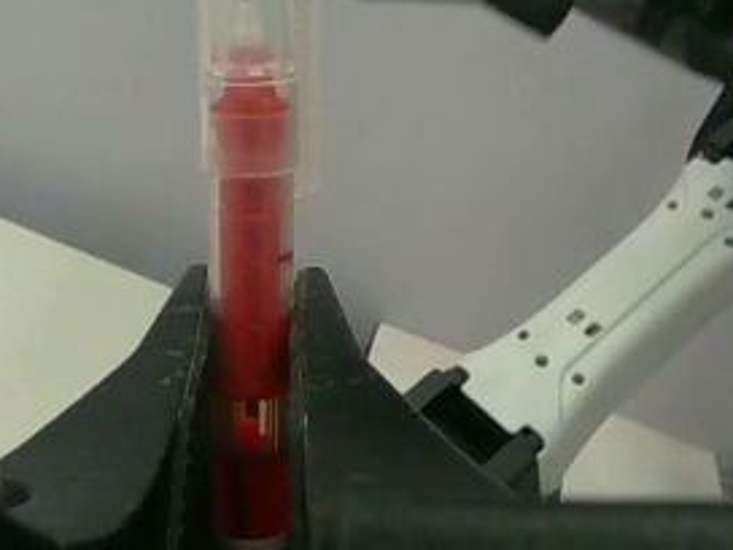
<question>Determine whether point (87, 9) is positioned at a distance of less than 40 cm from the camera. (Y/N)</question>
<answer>N</answer>
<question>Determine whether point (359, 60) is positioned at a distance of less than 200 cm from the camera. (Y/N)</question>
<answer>Y</answer>
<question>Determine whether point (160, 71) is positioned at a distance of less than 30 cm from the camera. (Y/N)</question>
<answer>N</answer>
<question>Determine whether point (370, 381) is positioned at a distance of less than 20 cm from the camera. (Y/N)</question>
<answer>Y</answer>
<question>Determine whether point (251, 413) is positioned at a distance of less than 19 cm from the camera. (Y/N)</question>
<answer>Y</answer>
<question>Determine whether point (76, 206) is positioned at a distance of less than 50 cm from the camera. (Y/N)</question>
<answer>N</answer>
